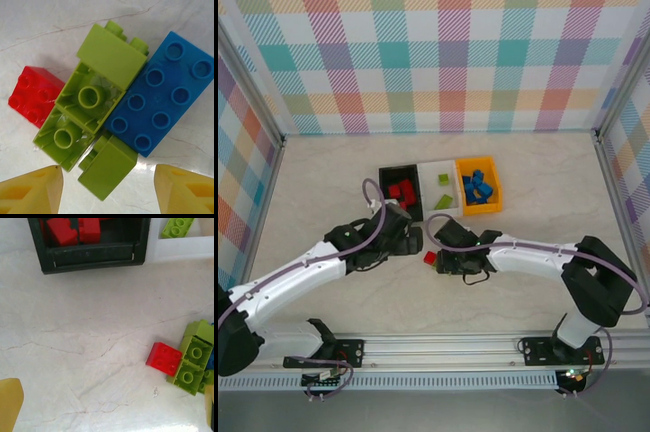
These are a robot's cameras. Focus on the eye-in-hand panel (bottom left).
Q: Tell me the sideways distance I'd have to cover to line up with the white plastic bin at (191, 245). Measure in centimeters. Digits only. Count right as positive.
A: 9.3
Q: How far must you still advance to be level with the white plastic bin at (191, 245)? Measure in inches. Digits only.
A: 7.1
